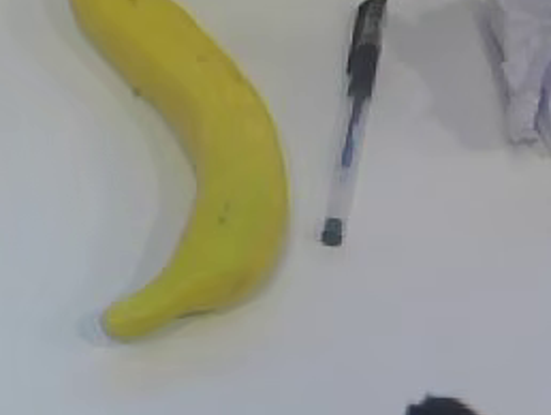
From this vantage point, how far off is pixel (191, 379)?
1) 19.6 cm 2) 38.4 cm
2
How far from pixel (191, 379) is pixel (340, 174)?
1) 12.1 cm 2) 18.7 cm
1
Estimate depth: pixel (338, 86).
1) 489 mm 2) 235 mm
1
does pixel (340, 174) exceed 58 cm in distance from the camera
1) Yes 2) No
2
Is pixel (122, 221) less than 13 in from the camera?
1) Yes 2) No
2
